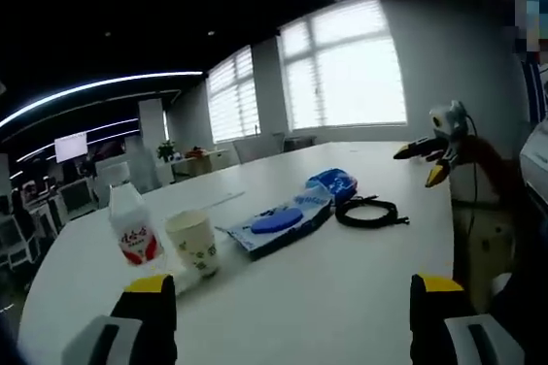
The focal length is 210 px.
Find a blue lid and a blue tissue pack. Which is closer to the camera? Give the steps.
Blue lid: at (287, 217), depth ≈ 38.0 cm
Blue tissue pack: at (258, 236), depth ≈ 33.2 cm
Depths: 33.2 < 38.0
Closer to the camera: blue tissue pack
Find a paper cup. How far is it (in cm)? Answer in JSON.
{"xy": [189, 231], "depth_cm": 22.1}
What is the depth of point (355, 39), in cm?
206.2
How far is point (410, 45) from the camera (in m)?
1.670
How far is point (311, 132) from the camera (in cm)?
287.0
